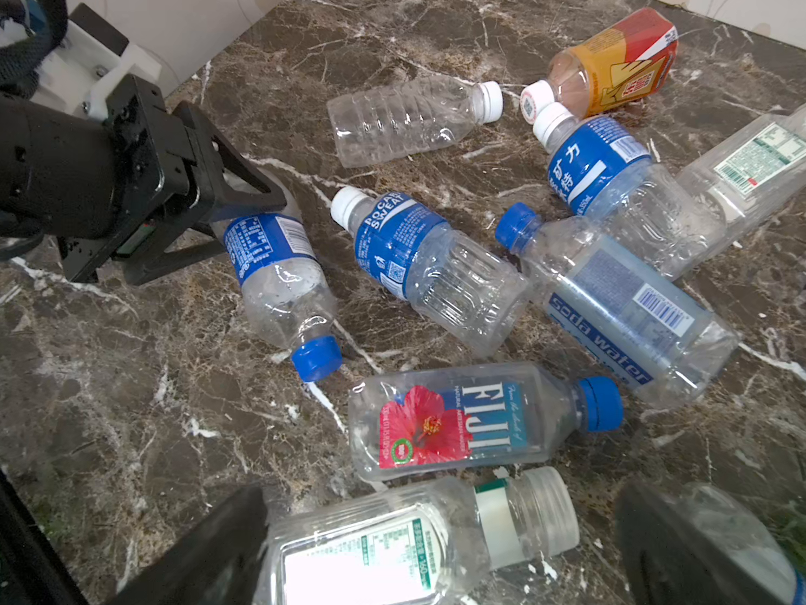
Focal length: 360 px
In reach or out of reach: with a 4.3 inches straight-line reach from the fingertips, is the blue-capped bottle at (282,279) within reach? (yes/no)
no
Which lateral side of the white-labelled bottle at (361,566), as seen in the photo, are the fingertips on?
right
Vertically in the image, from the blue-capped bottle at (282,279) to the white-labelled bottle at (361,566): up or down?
down
